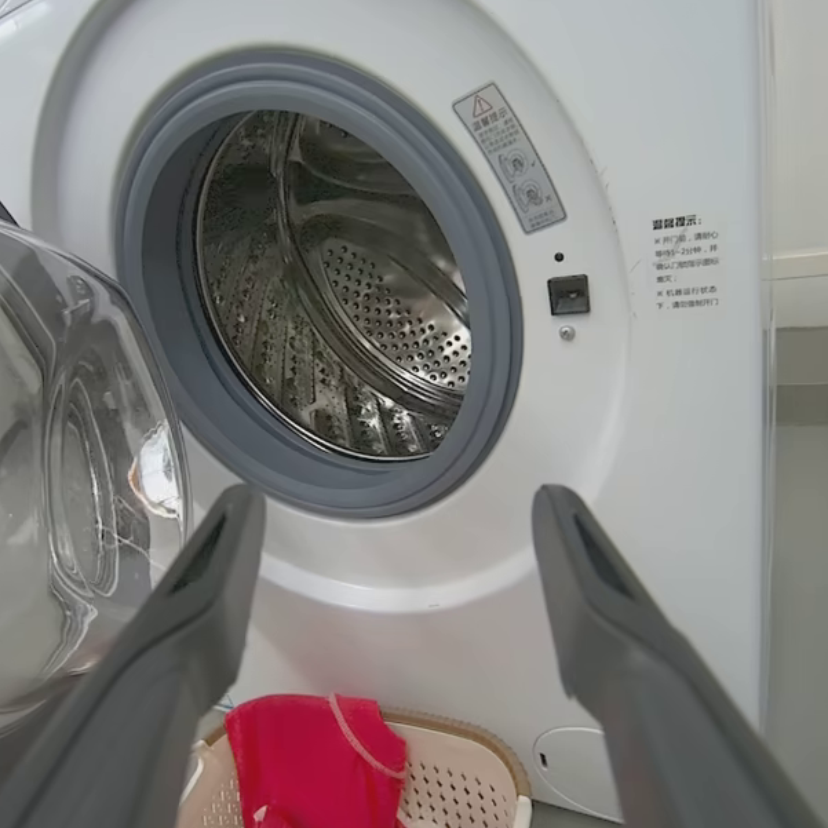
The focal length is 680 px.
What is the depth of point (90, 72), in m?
0.460
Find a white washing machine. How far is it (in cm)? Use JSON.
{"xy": [368, 117], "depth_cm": 38.2}
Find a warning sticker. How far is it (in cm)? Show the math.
Pixel: (484, 110)
Edge pixels: (474, 92), (551, 225)
Apparent size = √((551 − 474)² + (225 − 92)²) = 154 px
Actual size ≈ 7.9 cm
Depth = focal length × actual size ÷ apparent size = 680 × 7.9 ÷ 154 = 34.9 cm
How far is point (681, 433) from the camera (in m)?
0.365
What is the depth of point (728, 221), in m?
0.309
